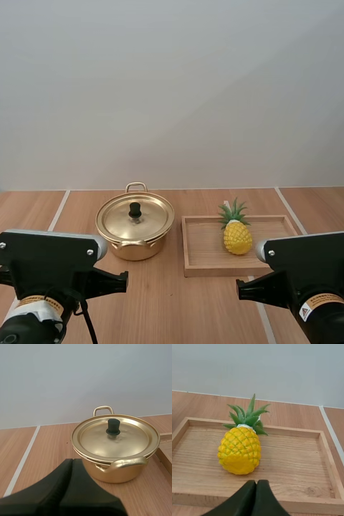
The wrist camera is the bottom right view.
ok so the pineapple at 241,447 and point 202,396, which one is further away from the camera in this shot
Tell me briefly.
For the pineapple at 241,447 versus point 202,396, the deeper object is point 202,396.
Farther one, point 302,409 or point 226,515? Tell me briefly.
Between point 226,515 and point 302,409, the one that lies farther from the camera is point 302,409.
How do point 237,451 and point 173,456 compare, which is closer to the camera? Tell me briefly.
Between point 173,456 and point 237,451, the nearer to the camera turns out to be point 237,451.
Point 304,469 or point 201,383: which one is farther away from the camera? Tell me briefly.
Out of point 304,469 and point 201,383, the one further from the camera is point 201,383.
